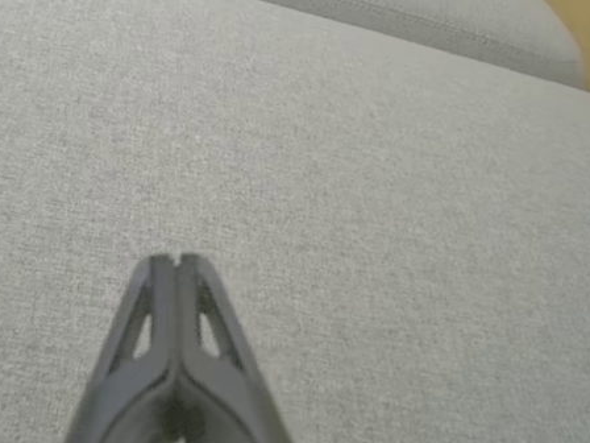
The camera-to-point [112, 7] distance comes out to 14 inches.
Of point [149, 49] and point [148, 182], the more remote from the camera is point [149, 49].
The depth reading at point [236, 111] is 12 inches.
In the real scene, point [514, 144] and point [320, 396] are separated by 9 inches, point to point.
